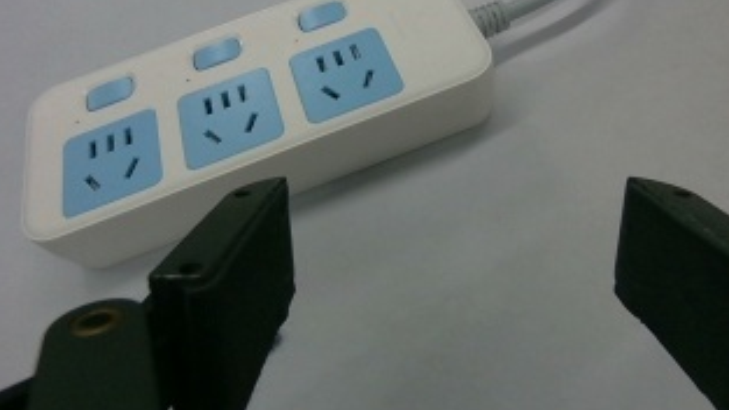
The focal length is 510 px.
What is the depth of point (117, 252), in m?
0.17
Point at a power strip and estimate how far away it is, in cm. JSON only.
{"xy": [334, 80], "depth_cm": 17.6}
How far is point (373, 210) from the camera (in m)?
0.18
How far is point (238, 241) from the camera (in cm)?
7.6
